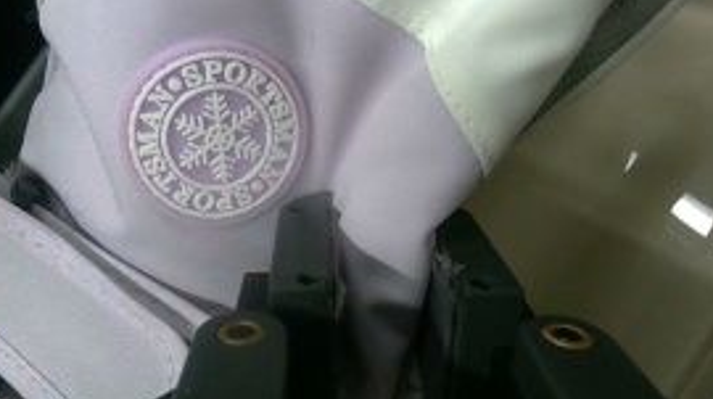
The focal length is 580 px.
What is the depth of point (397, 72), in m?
0.08
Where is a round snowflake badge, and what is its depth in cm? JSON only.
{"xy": [215, 130], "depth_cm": 8.6}
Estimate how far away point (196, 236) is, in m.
0.09
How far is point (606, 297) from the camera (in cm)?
16.0
